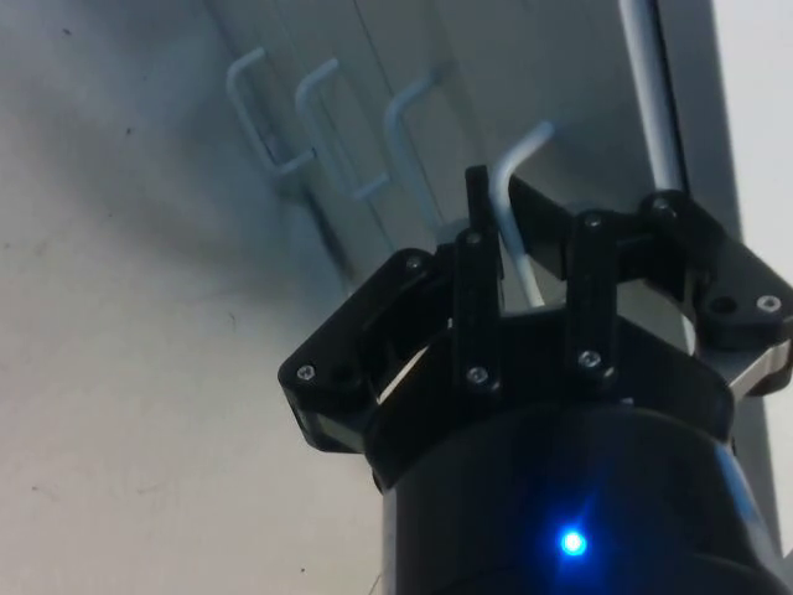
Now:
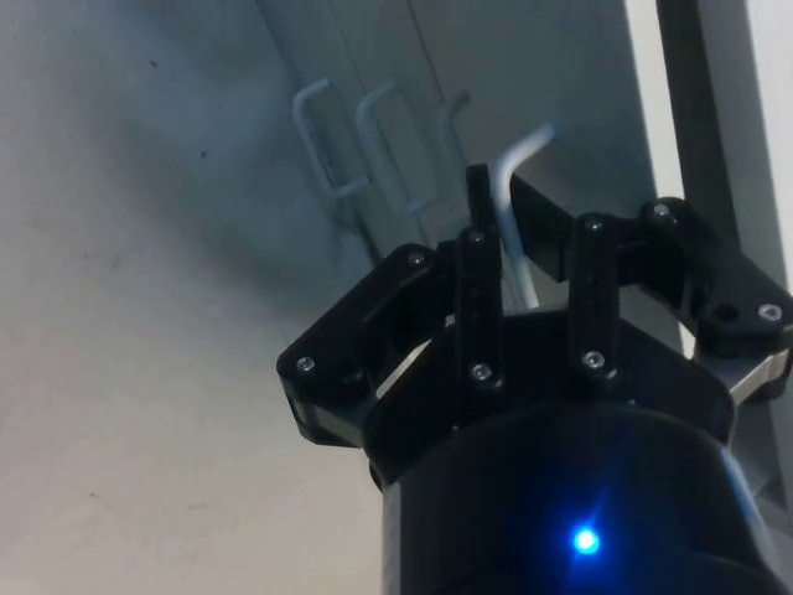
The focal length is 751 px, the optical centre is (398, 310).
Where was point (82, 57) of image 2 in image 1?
out of view
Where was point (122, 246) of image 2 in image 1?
[45, 232]
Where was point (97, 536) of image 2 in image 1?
[41, 527]
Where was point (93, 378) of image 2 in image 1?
[24, 371]
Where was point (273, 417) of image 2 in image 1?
[221, 397]
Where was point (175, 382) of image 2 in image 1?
[114, 369]
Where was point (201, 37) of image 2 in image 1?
[120, 0]
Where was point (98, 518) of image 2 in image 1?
[41, 510]
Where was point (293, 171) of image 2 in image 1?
[230, 143]
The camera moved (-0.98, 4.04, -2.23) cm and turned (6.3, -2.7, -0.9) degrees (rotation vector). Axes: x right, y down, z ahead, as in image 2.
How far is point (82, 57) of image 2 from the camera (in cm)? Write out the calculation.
Match in image 1: out of view, so can't triangulate
Depth: about 43.0 cm
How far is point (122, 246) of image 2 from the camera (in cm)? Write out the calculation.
Match in image 1: (45, 232)
Lens distortion: small
With the camera's turn undone = (45, 232) rotated by (-6.3, 2.7, 0.9) degrees = (90, 311)
Shift in y = 311 - 246 = 65 px
Pixels from centre = 311 - 310 = 1 px
Depth = (focal length * move down - pixels from centre * move ahead) / shift = (751 * 4.04 - 1 * (-2.23)) / 65 = (3034.04 - (-2.23)) / 65 = 3036.27 / 65 = 46.7 cm
